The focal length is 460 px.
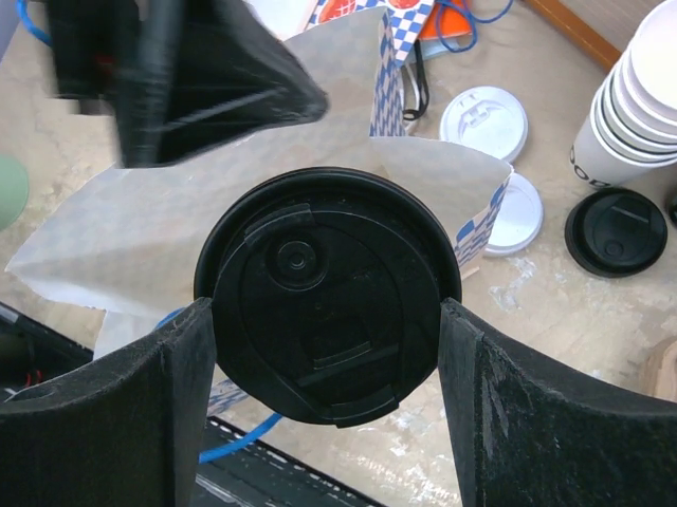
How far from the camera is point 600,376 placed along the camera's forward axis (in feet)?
1.48

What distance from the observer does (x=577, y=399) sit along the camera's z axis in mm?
69

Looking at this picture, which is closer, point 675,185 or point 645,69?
point 645,69

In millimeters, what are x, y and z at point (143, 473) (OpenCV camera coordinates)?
(-38, 42, 86)

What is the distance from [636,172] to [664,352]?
15.5cm

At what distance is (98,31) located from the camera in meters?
0.14

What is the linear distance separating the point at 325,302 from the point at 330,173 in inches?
1.56

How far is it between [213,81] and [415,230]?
0.284 feet

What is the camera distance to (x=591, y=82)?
0.49m

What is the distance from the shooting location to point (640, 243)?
1.442ft

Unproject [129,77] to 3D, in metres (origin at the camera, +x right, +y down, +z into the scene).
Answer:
(-0.060, -0.051, 0.132)

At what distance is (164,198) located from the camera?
26.0 cm

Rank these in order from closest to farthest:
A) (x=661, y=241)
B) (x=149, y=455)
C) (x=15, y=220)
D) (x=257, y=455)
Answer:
(x=149, y=455) < (x=661, y=241) < (x=257, y=455) < (x=15, y=220)

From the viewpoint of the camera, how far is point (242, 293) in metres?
0.14

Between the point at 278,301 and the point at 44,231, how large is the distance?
0.20 m

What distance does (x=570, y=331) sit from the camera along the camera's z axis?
46.3 centimetres

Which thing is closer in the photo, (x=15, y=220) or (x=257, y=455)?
(x=257, y=455)
